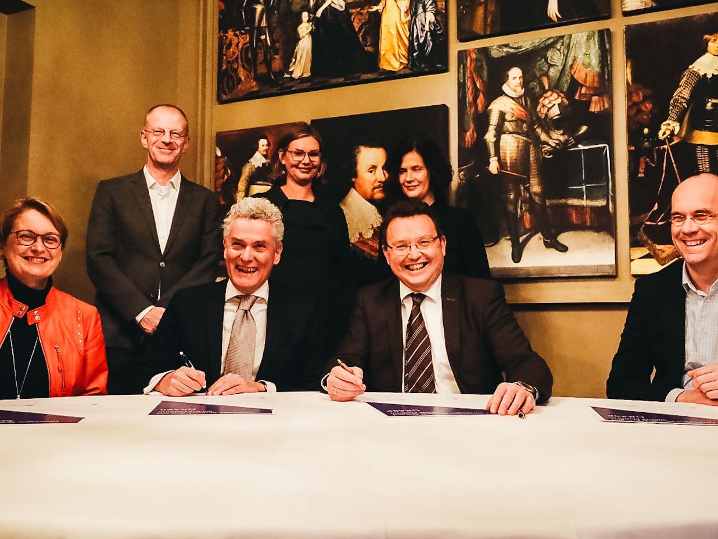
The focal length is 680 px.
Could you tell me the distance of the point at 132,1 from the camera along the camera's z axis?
4.62 meters

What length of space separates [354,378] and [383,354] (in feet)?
2.03

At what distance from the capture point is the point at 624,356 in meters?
2.48

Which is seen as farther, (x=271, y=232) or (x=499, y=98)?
(x=499, y=98)

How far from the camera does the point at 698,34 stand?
11.6 feet

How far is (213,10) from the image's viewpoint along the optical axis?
493 cm

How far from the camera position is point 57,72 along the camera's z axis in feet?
13.3

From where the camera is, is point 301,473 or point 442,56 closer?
point 301,473

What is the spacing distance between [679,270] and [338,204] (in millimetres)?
2323

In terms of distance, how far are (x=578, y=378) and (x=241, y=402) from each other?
2470mm

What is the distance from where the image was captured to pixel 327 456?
3.46ft

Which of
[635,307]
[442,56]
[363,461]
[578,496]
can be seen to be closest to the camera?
[578,496]

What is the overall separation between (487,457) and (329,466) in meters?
0.25

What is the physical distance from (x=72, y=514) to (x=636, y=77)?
3.72 m

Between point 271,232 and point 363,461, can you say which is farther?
point 271,232

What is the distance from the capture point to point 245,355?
8.58 ft

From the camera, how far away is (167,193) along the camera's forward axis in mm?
3901

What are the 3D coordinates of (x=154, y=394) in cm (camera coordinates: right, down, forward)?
(-63, 38, 210)

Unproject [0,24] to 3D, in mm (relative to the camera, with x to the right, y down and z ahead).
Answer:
(-2077, -1422, 3957)

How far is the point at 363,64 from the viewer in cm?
439

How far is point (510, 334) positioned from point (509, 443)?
50.2 inches

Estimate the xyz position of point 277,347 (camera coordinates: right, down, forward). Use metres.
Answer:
(-0.31, 0.30, 2.59)

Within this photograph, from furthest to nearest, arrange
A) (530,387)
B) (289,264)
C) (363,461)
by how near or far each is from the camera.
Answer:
1. (289,264)
2. (530,387)
3. (363,461)
